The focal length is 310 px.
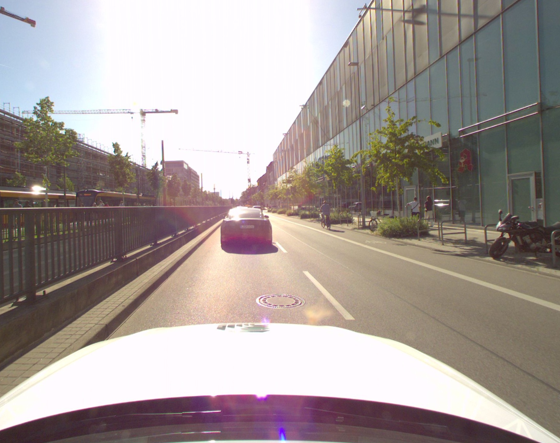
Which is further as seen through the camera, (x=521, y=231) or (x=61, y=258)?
(x=521, y=231)

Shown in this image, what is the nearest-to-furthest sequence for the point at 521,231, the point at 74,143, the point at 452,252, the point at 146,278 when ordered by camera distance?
1. the point at 146,278
2. the point at 521,231
3. the point at 452,252
4. the point at 74,143

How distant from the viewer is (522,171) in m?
13.8

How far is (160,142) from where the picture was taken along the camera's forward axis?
37.6 metres

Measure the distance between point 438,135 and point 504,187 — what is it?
4.86m

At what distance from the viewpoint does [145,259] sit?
648 cm

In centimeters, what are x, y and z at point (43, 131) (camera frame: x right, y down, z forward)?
(-1069, -395, 1266)

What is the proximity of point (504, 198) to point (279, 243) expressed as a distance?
9.94 metres

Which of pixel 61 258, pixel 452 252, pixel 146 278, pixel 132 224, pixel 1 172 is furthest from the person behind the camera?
pixel 1 172

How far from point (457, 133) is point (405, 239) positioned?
23.8ft

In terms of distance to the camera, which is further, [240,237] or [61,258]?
[240,237]

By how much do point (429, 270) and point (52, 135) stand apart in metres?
15.4

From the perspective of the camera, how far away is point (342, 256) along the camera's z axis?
30.7ft

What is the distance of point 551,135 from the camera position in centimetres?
1257

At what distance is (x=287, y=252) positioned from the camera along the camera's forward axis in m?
10.0

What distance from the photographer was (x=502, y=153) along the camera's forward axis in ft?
48.1

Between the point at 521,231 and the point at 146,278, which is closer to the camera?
the point at 146,278

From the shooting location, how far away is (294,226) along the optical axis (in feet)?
70.8

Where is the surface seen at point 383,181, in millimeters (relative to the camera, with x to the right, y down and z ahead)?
(5300, -2073, 17291)

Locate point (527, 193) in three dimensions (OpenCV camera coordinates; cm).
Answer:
(954, -112, 1374)

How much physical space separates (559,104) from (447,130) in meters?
5.95

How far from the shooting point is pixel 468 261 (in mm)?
9022

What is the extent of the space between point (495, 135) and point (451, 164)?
305 centimetres
